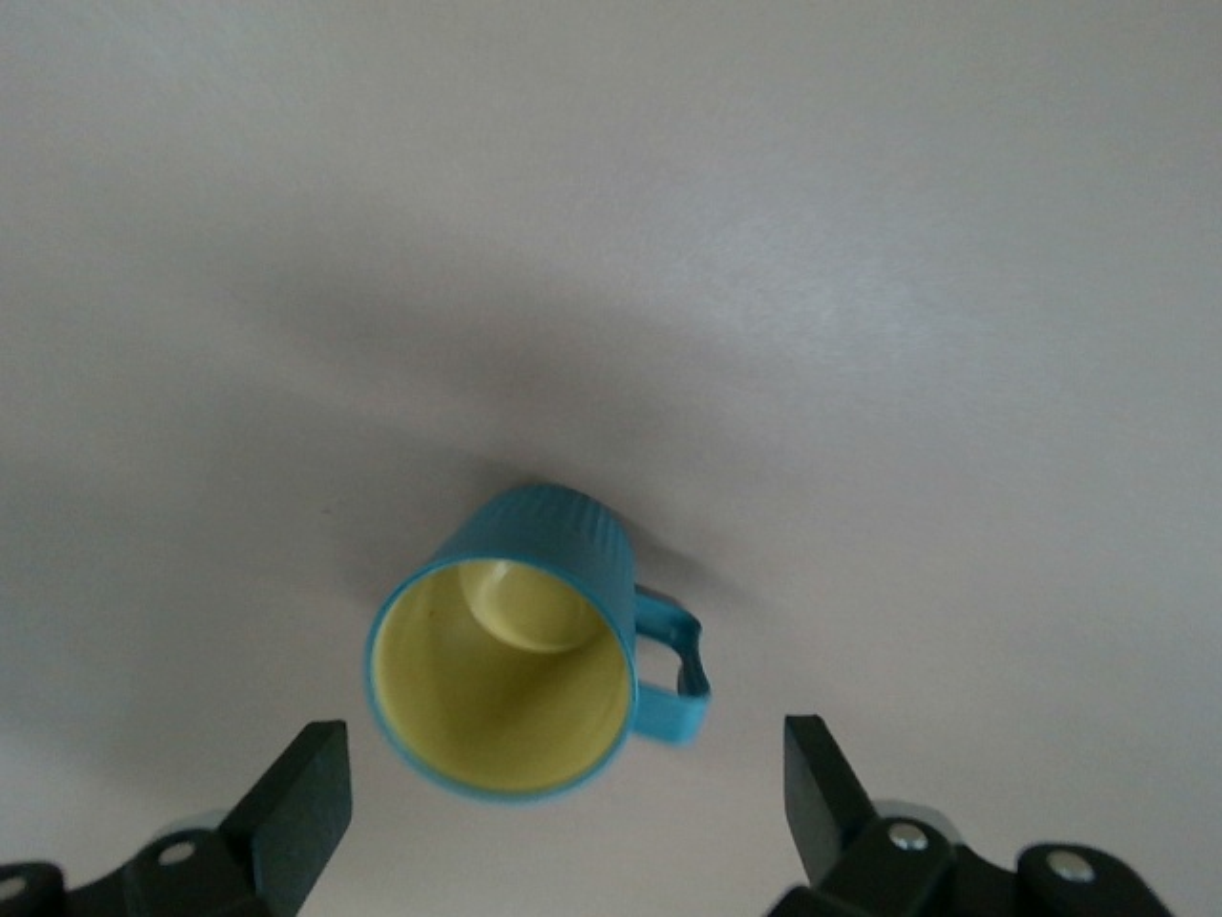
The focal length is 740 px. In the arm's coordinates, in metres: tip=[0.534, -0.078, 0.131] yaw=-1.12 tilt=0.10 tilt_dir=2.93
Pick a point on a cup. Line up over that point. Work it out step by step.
Cup: pixel (506, 661)
Spot straight below the gripper: (607, 542)
Offset right in the image ≈ -0.040 m
Offset up in the image ≈ -0.045 m
Image right, in the arm's axes = (cos(yaw), sin(yaw)) = (cos(-1.12), sin(-1.12)) = (0.436, -0.900)
Image up, in the arm's axes = (-sin(yaw), cos(yaw)) = (0.900, 0.436)
Move = offset right * image right + offset up * image up = -0.040 * (0.436, -0.900) + (-0.045) * (0.900, 0.436) = (-0.058, 0.016) m
Target = tip + move = (0.534, -0.078) + (-0.058, 0.016) = (0.476, -0.062) m
Length of the move = sqrt((-0.058)^2 + 0.016^2) = 0.060 m
Lined up before moving (within 0.02 m)? 0.060 >= 0.02, so no
